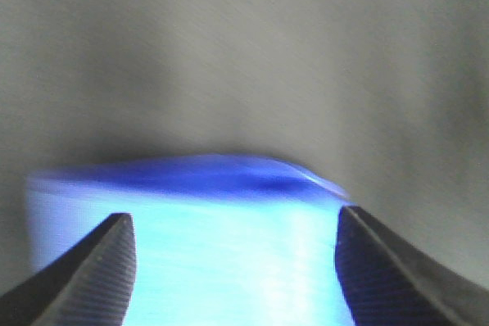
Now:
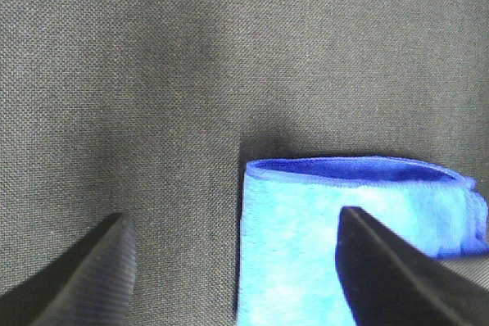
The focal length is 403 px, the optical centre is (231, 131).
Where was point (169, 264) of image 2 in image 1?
hidden
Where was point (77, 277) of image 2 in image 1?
on the gripper
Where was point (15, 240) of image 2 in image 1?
out of view
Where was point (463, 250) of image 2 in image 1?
hidden
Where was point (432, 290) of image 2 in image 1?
on the gripper
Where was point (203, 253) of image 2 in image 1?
hidden
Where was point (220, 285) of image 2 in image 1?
hidden
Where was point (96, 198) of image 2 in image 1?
out of view
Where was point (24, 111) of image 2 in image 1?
out of view
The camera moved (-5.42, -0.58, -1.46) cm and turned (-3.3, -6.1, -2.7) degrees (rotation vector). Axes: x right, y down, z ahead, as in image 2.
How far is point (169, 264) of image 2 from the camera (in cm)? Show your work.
Match in image 1: hidden, so can't triangulate
Depth ≈ 25.0 cm
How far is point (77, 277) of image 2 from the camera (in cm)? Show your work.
Match in image 1: it moves with the camera, so can't triangulate
Depth ≈ 8.2 cm
